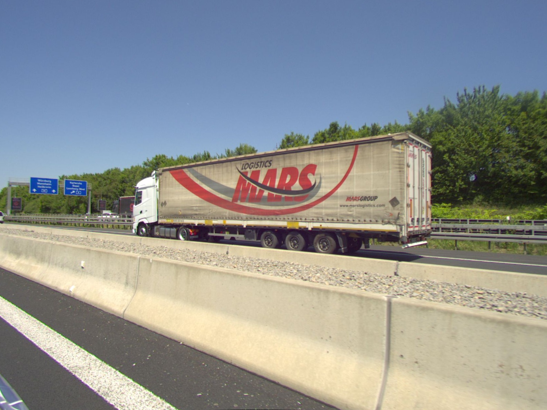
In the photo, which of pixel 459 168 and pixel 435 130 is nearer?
pixel 459 168

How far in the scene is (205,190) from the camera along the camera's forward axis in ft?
53.7

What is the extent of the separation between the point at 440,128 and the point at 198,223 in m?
33.0

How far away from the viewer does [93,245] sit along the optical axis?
9.20 meters

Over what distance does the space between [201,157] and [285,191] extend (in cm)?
5891

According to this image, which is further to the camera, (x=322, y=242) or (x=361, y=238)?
(x=322, y=242)

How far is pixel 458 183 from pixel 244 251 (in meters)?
8.23

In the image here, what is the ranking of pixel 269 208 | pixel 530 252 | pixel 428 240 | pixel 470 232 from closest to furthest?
pixel 470 232, pixel 428 240, pixel 269 208, pixel 530 252

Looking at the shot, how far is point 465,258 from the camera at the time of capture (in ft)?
42.4

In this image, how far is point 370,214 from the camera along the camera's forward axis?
443 inches

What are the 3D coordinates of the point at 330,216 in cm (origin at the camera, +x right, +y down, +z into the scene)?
(200, 39, 1218)

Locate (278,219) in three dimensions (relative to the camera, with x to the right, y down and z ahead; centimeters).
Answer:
(18, 55, 1360)

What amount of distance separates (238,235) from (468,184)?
941 centimetres

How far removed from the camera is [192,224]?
675 inches

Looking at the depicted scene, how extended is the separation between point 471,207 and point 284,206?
6280 millimetres

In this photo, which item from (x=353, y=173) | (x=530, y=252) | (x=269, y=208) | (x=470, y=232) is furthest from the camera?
(x=530, y=252)

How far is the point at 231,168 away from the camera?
15.3m

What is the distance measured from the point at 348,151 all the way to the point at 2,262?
10.6 m

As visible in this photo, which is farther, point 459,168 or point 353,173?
point 353,173

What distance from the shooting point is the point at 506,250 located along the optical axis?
16.7 meters

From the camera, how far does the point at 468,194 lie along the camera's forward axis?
960cm

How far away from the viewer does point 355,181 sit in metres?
11.6

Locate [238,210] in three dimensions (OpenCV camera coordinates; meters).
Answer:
(-1.56, 0.23, 15.01)
